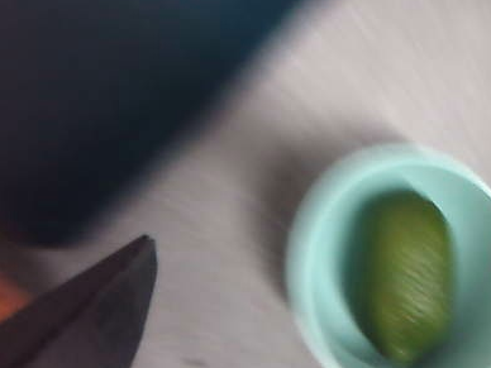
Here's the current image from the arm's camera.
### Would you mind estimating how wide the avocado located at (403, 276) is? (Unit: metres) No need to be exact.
roughly 0.05 metres

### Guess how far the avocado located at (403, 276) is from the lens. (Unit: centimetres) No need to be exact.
The depth is 29 centimetres.

